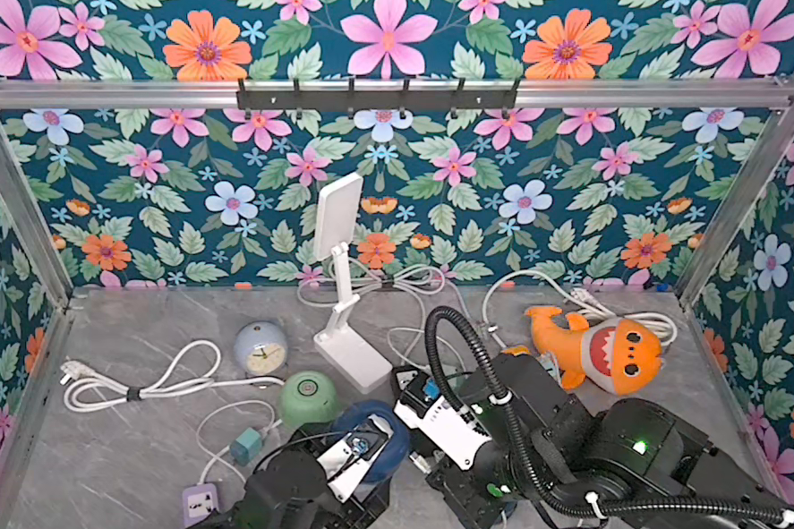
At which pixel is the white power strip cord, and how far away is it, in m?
(585, 302), 1.179 m
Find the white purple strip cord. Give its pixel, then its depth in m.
(194, 367), 1.116 m
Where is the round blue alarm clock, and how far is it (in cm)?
(260, 347), 104.3 cm
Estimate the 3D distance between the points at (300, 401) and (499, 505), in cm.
39.3
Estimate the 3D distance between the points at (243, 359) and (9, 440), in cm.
41.7
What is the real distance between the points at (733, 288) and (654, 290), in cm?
14.4
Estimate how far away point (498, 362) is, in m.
0.543
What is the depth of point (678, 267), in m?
1.239
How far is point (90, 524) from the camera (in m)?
0.942
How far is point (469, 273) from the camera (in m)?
1.241
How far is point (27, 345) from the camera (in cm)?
116.2
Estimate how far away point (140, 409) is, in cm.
106.8
